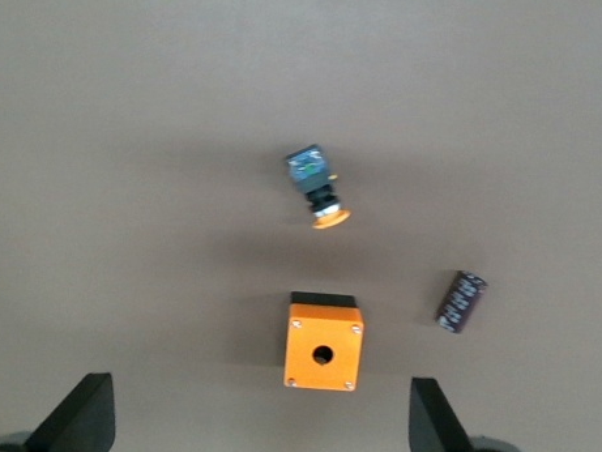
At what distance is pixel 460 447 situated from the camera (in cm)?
11.7

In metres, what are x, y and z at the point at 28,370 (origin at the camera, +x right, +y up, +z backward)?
(-0.313, -0.165, -0.581)

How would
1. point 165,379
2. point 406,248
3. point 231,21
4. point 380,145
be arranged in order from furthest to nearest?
1. point 165,379
2. point 406,248
3. point 380,145
4. point 231,21

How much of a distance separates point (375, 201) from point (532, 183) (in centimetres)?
16.4

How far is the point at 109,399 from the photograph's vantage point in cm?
15.3

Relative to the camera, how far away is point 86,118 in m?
0.498

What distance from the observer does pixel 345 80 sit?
48.9 cm

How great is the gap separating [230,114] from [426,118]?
19.5cm

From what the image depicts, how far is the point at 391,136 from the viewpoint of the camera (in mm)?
506

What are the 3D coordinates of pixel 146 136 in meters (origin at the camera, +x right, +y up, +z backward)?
(-0.155, 0.090, -0.504)

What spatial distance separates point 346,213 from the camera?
502 mm

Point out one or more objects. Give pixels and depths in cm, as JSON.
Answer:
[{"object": "orange box", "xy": [324, 342], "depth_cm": 50.5}]

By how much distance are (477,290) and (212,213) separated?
0.943 feet

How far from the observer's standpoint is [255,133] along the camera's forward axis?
19.84 inches

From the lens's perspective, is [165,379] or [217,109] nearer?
[217,109]

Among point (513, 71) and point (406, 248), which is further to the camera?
point (406, 248)

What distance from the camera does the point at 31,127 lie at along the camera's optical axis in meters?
0.500

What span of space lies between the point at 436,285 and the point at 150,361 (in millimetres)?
332
